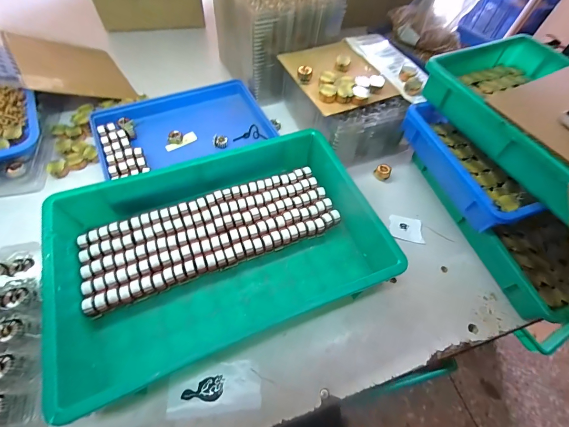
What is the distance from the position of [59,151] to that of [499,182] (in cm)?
78.3

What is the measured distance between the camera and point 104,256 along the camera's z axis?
1.356 feet

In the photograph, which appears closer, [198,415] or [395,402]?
[198,415]

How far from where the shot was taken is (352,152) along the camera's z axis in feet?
1.769

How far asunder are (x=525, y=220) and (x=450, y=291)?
0.192m

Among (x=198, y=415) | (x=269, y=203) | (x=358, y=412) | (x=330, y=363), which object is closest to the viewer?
(x=198, y=415)

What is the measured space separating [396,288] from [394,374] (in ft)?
0.407

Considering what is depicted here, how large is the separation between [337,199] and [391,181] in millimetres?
138

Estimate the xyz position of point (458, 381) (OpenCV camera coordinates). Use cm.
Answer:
(63.5, 61.0, 103.0)

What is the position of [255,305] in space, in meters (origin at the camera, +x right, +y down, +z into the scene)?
(-0.042, 0.135, 0.416)

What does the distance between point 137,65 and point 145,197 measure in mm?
520

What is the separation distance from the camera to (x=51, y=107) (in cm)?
57.5

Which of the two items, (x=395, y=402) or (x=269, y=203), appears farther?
(x=395, y=402)

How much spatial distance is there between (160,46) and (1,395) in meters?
0.827

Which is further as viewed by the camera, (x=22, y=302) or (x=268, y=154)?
(x=268, y=154)

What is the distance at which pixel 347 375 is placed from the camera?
38.0 cm

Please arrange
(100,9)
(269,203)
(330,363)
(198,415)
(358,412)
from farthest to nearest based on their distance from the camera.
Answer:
(358,412) > (100,9) > (269,203) > (330,363) > (198,415)

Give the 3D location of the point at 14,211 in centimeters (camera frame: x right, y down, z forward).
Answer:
(-45.5, -0.4, 47.7)

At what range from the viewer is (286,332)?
401 millimetres

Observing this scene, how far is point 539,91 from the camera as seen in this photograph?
40.8cm

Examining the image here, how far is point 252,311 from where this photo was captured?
41.2 centimetres

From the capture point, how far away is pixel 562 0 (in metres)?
1.572

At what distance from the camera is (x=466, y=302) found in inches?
17.42
